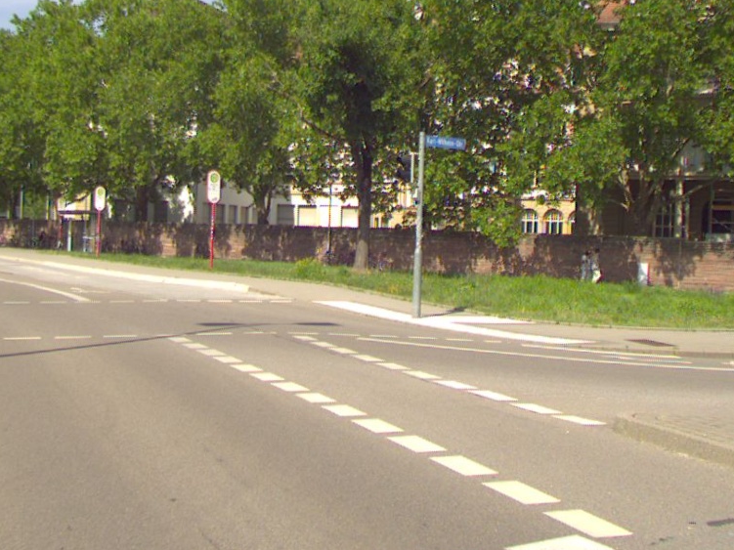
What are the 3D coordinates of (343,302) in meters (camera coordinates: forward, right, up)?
(20.75, -0.53, -0.56)

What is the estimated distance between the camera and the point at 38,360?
10.7 metres

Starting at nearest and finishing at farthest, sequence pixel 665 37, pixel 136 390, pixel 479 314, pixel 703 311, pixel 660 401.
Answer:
pixel 136 390
pixel 660 401
pixel 479 314
pixel 703 311
pixel 665 37

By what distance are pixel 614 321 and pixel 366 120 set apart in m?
15.4

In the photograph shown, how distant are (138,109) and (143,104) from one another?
3.01 m

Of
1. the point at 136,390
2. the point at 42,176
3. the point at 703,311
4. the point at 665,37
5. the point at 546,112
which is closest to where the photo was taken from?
the point at 136,390

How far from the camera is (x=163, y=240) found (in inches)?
2469

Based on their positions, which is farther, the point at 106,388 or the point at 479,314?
the point at 479,314

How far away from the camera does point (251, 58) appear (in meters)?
52.6

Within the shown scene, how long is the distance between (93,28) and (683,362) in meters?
58.3

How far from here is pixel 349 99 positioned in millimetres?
32375

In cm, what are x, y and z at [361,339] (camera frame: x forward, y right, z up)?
(1408, -10, -89)

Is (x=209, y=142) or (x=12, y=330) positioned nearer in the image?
(x=12, y=330)

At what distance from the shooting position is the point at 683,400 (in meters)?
10.1

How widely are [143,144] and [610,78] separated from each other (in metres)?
26.8

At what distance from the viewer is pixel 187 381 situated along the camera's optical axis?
957 cm

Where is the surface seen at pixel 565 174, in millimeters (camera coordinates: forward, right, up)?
(43451, 8670, 4273)

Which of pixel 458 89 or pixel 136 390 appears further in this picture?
pixel 458 89

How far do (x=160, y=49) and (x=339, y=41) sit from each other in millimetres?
34703

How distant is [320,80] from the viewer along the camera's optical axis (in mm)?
31288

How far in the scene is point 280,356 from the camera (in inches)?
468

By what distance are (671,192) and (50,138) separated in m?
37.0

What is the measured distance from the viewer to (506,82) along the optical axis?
53363mm
